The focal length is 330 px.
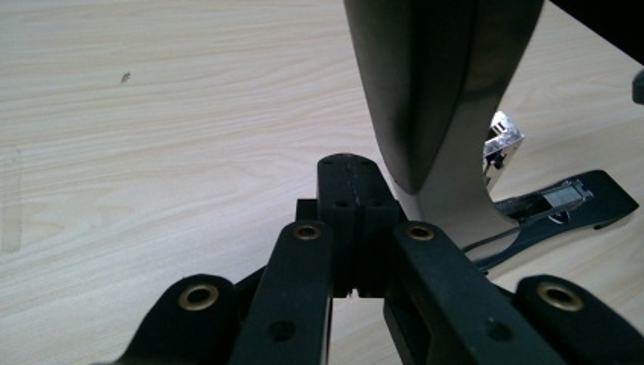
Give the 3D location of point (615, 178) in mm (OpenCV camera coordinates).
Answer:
(300, -4, 334)

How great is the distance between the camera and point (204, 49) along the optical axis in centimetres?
34.4

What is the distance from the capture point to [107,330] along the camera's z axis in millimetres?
185

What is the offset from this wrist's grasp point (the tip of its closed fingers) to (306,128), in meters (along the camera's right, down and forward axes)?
(-0.024, -0.051, 0.191)

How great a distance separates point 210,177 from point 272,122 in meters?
0.08

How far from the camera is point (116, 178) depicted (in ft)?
0.79

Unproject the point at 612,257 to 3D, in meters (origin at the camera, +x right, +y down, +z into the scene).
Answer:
(0.244, 0.063, 0.275)

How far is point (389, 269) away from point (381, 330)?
147 millimetres

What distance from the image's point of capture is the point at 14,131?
249 millimetres

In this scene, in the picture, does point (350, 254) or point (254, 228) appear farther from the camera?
point (254, 228)

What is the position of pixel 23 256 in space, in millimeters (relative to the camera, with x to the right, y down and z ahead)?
(-182, 45, 200)

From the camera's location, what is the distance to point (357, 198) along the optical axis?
9.0 cm

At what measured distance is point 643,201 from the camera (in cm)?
32.1

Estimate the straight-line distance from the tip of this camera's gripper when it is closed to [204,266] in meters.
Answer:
0.14

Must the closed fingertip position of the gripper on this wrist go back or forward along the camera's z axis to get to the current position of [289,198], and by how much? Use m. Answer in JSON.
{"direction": "forward", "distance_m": 0.144}

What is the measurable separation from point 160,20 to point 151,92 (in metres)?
0.12

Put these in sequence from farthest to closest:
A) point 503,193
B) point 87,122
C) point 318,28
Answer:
point 318,28
point 503,193
point 87,122

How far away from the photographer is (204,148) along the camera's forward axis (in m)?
0.27

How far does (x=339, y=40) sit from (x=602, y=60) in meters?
0.41

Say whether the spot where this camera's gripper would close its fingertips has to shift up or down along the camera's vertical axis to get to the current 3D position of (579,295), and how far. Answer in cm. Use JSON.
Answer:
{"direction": "down", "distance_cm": 1.9}

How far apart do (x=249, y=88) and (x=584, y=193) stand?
11.70 inches

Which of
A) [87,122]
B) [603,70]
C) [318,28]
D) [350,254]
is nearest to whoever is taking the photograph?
[350,254]

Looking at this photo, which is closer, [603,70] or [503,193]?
[503,193]

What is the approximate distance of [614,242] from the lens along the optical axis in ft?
0.93

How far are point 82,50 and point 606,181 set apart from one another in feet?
1.67

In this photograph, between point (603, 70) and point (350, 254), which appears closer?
point (350, 254)

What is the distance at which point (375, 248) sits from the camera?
0.281 ft
